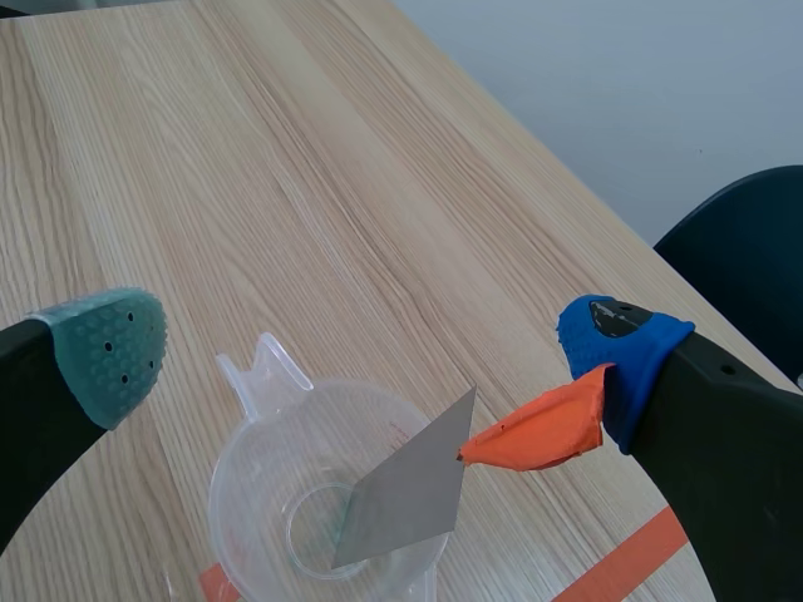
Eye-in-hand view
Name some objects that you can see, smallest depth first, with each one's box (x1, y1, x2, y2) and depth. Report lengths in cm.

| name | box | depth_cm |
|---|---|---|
| clear plastic measuring cup | [208, 334, 448, 602] | 27.4 |
| dark chair | [655, 166, 803, 386] | 40.9 |

